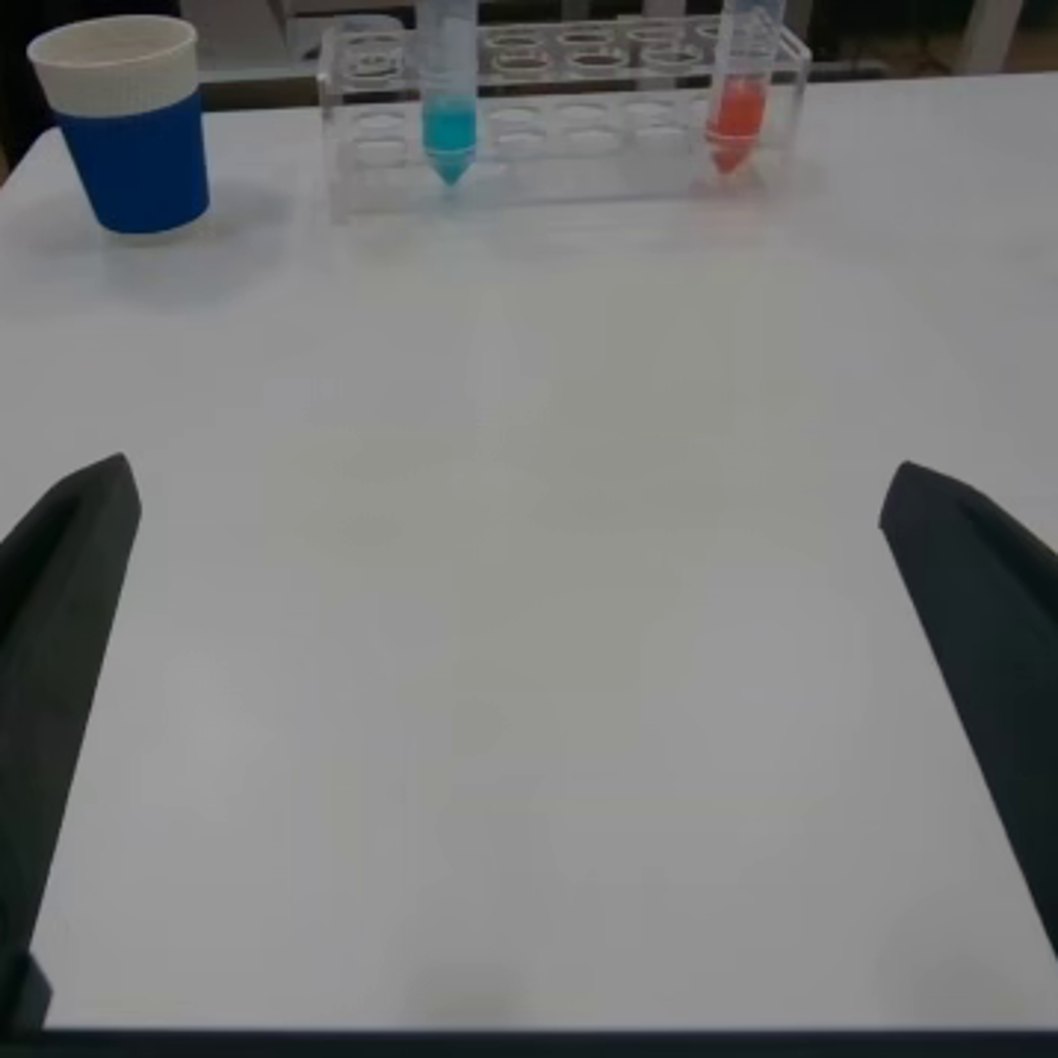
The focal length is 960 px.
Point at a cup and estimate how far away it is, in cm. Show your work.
Position in the image: (134, 101)
Edges: (63, 130), (199, 119)
Size in pixels = √((199 - 63)² + (130 - 119)²) = 136 px
Actual size ≈ 6.3 cm
Distance = focal length × actual size / size in pixels = 960 × 6.3 / 136 = 44.5 cm
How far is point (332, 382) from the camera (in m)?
0.393
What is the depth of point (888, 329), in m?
0.409
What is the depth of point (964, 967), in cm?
21.8
